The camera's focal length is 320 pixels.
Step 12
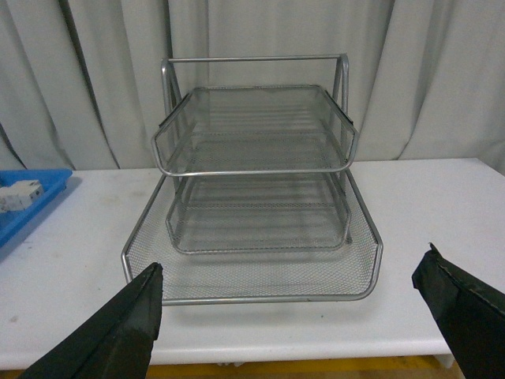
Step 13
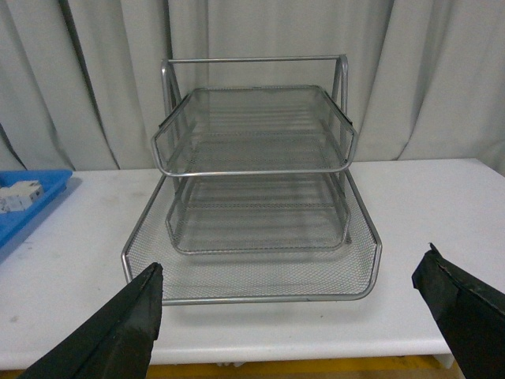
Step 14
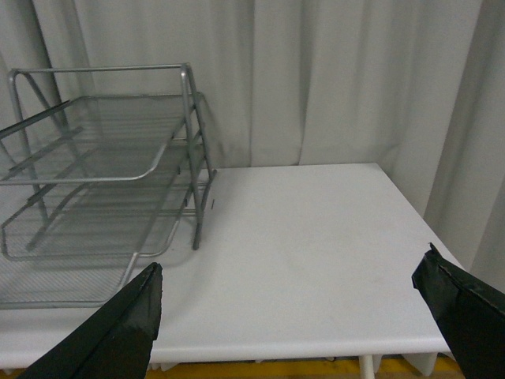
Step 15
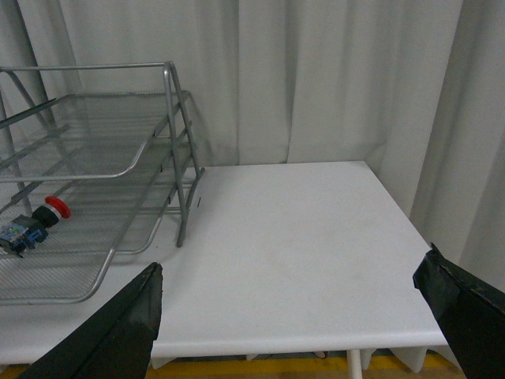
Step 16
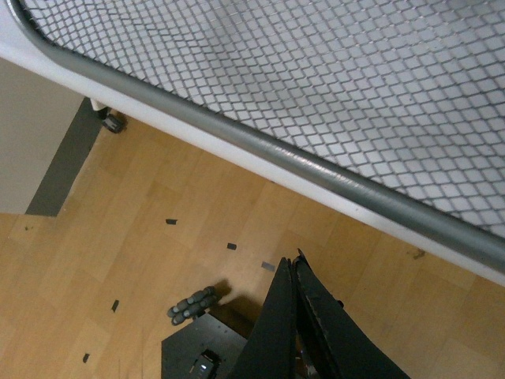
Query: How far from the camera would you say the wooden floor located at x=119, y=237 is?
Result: 105.1 cm
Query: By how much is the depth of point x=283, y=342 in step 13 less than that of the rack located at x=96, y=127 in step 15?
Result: 29.9 cm
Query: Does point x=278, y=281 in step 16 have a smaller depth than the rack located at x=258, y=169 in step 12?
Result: yes
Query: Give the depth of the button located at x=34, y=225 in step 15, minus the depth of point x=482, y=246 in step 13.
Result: -11.3 cm
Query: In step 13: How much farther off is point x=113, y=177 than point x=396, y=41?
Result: 11.9 cm
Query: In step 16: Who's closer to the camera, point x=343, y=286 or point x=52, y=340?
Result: point x=343, y=286
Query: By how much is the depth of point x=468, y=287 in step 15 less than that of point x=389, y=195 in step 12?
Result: 54.5 cm
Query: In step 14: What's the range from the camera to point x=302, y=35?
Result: 59.2 cm
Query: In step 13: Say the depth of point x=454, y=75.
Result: 61.3 cm
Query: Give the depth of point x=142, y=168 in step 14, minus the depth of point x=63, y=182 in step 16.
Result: -68.7 cm
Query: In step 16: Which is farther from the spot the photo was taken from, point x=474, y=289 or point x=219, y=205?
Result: point x=219, y=205
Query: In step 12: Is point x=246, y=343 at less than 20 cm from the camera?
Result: no
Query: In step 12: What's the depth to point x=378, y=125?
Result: 67.8 cm
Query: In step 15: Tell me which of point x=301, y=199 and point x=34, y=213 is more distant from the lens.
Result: point x=301, y=199
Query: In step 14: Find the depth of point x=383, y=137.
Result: 70.5 cm
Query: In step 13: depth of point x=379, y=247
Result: 29.7 cm
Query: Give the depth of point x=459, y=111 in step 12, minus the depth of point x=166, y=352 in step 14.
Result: 30.2 cm
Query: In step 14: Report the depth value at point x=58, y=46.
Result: 58.9 cm
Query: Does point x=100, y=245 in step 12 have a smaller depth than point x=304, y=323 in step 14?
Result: no
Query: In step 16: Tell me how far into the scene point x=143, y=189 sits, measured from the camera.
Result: 103.6 cm
